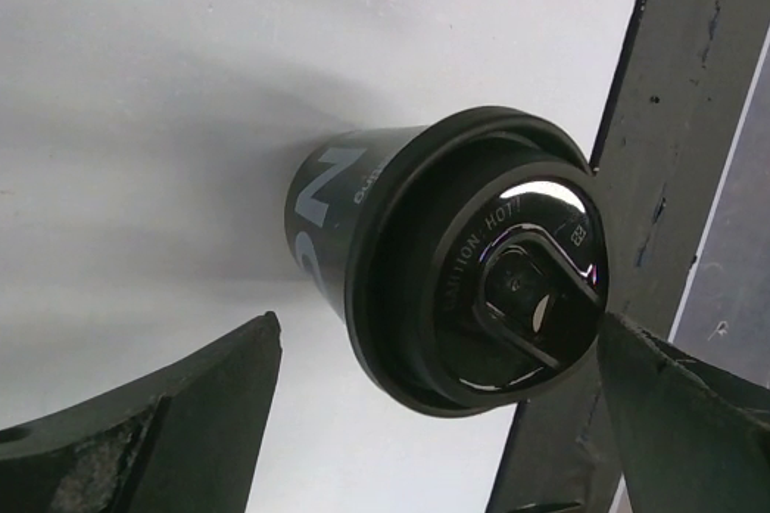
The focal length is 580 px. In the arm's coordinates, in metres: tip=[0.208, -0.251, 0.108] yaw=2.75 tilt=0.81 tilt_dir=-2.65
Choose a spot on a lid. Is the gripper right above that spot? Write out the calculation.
Lid: pixel (518, 283)
Going straight down, the gripper lands at: (435, 326)
Offset right in the image ≈ 0.026 m
Offset up in the image ≈ 0.008 m
Image right, in the arm's axes = (cos(yaw), sin(yaw)) = (cos(2.75), sin(2.75)) = (-0.924, 0.382)
Image up, in the arm's axes = (-sin(yaw), cos(yaw)) = (-0.382, -0.924)
Move = offset right × image right + offset up × image up = 0.026 × (-0.924, 0.382) + 0.008 × (-0.382, -0.924) = (-0.027, 0.003) m
Target = tip + move = (0.208, -0.251) + (-0.027, 0.003) = (0.181, -0.248) m
Length of the move = √((-0.027)² + 0.003²) = 0.027 m
Lined up (within 0.02 m)? 0.027 ≥ 0.02, so no
